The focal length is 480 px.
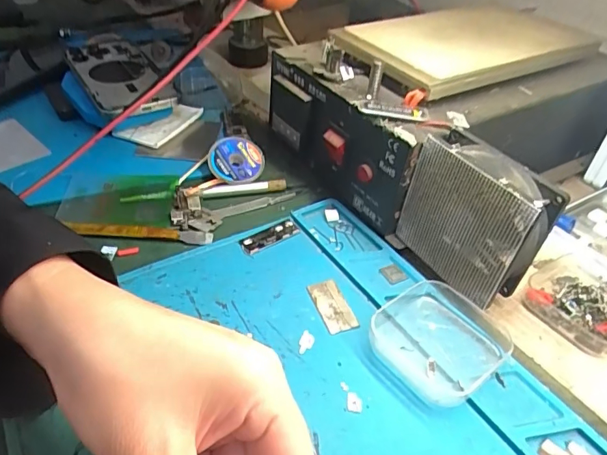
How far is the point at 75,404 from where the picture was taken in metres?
0.16

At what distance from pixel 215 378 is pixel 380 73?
0.22 meters

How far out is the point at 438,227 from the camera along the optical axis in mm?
304

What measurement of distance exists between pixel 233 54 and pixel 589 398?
445 millimetres

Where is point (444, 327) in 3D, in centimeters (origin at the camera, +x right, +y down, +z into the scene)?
(8.3, 5.9, 28.7)

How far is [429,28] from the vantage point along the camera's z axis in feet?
1.29

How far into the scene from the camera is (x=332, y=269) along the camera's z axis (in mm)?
320

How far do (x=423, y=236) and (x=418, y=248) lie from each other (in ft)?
0.04

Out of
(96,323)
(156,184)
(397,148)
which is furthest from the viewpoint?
(156,184)

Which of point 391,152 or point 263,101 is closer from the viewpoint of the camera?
point 391,152

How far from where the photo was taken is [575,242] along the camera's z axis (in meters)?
0.36

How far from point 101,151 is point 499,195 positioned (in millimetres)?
310

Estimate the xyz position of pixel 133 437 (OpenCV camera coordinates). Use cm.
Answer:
(-5.7, 7.0, 15.6)

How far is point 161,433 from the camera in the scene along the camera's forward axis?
0.16 metres

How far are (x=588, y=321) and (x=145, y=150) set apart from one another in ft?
1.15

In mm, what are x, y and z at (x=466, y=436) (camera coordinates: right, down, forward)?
(80, 103, 240)

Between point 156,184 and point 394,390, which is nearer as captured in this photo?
point 394,390

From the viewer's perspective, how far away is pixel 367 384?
0.844 ft

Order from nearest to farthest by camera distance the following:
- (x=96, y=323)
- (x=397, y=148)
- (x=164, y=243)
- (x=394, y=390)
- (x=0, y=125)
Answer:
(x=96, y=323) → (x=394, y=390) → (x=397, y=148) → (x=164, y=243) → (x=0, y=125)

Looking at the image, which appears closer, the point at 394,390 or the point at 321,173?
the point at 394,390

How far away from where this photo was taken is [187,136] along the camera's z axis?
42.5cm

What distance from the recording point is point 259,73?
0.49m

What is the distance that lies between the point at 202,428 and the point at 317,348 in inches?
4.40
